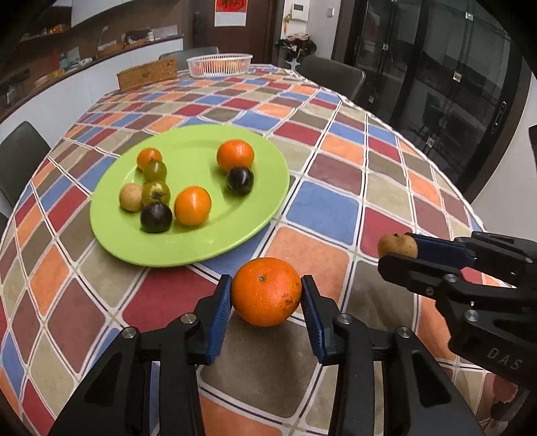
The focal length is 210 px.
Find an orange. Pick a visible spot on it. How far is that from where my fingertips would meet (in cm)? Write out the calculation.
Where the fingertips would meet: pixel (266, 282), depth ≈ 13.1 cm
Orange: pixel (265, 286), depth ≈ 10.1 cm
Forward = object depth - fingertip depth = 10.1 - 13.1 = -3.0 cm
Right of the fingertips ≈ 0.0 cm
Down from the fingertips ≈ -0.5 cm
Straight-line distance = √(forward² + right² + down²) = √((-3.0)² + 0.0² + (-0.5)²) = 3.0 cm
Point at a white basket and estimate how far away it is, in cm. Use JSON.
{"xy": [226, 64], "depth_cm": 56.9}
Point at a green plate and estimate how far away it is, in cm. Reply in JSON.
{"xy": [189, 149], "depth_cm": 24.4}
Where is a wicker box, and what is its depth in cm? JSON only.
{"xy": [161, 70], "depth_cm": 55.3}
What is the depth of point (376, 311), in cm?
14.0
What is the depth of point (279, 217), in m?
0.192
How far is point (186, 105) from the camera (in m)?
0.375
